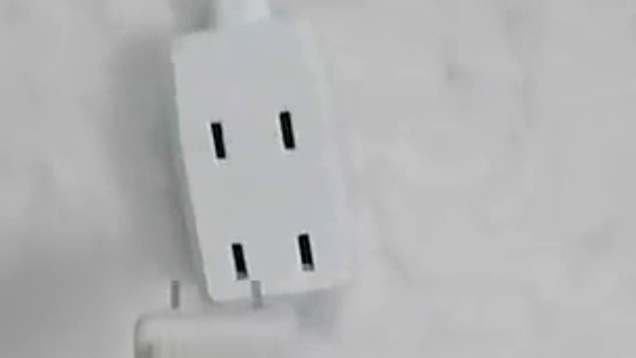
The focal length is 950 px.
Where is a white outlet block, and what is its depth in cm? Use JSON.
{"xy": [260, 181], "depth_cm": 17.4}
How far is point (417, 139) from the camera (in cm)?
17.9
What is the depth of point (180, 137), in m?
0.172
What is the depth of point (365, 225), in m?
0.186
